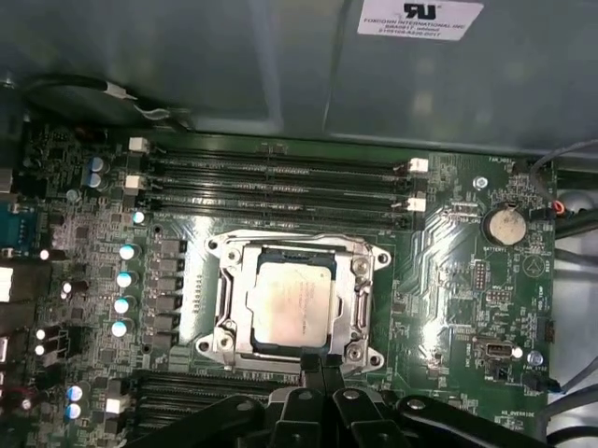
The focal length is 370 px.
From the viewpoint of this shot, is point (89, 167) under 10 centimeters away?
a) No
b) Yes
a)

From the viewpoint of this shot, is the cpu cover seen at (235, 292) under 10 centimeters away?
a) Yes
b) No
b)

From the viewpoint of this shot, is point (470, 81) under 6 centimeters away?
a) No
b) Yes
a)

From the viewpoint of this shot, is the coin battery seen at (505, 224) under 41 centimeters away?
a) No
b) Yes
b)

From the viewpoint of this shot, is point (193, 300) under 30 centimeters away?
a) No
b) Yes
b)

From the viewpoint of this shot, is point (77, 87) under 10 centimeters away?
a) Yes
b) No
b)

